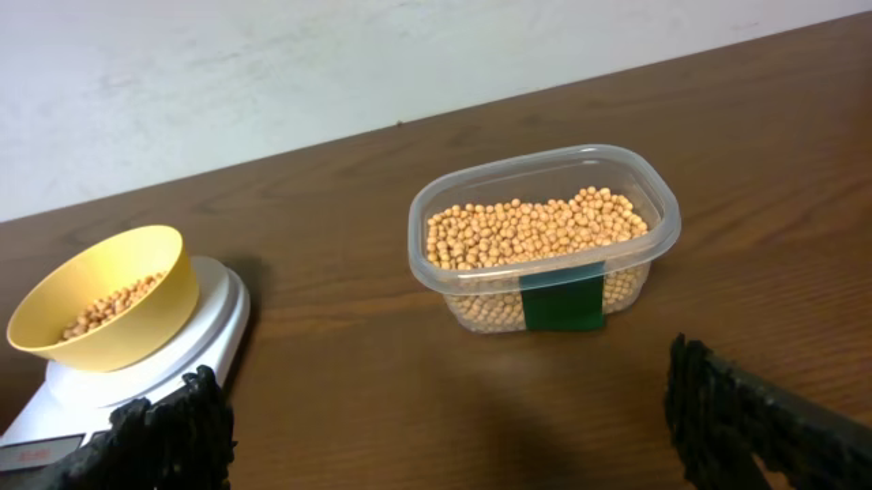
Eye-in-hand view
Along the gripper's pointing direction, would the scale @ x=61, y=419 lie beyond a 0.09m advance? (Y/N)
Y
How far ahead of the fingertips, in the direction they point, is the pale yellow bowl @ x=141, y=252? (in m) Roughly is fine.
0.25
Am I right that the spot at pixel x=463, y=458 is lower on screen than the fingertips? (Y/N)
Y
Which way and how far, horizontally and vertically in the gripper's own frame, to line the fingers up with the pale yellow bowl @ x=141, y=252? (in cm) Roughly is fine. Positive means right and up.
-24, -8
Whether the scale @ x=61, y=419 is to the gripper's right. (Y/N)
N
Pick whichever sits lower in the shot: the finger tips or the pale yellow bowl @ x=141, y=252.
the finger tips
